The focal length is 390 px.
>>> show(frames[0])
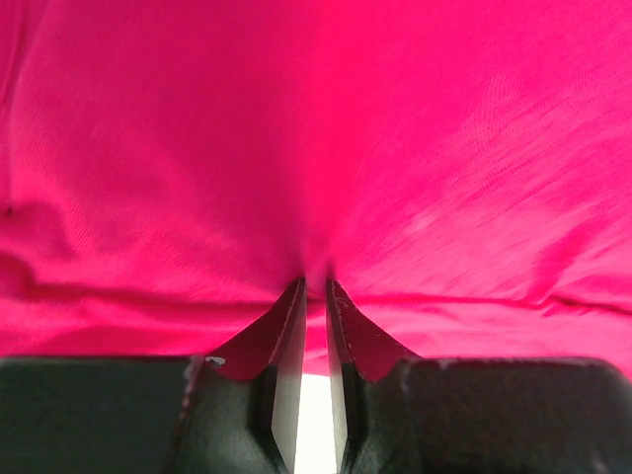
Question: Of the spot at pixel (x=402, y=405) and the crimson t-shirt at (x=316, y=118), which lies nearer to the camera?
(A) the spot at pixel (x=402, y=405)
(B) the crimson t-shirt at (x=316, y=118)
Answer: (A)

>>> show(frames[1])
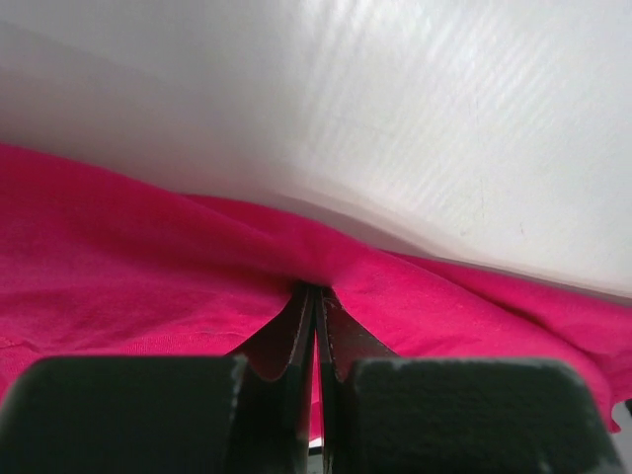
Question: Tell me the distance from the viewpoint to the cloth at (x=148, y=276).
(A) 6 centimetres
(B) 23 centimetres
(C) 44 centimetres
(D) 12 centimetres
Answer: (D)

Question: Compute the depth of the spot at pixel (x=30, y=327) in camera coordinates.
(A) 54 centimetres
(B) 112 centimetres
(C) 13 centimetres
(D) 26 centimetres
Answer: (C)

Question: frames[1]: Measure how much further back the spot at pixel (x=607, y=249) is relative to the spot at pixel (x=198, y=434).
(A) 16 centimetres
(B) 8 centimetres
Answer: (A)

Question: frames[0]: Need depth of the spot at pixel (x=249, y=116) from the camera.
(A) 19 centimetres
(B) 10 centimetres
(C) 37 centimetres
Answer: (B)

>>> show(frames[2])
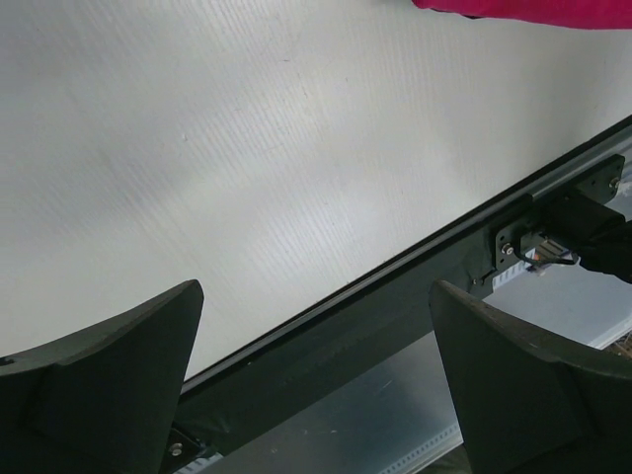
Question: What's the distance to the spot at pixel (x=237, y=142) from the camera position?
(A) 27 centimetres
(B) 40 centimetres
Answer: (A)

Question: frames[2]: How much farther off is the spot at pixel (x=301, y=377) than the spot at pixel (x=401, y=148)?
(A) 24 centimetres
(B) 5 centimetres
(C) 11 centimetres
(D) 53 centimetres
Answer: (C)

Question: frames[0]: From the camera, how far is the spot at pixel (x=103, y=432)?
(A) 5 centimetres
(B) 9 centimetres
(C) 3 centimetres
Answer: (C)

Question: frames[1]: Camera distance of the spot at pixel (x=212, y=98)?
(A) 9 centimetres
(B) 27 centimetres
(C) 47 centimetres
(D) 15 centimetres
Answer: (A)

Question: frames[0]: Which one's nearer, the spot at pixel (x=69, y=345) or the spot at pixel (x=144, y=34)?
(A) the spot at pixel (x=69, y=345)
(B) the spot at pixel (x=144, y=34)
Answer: (B)

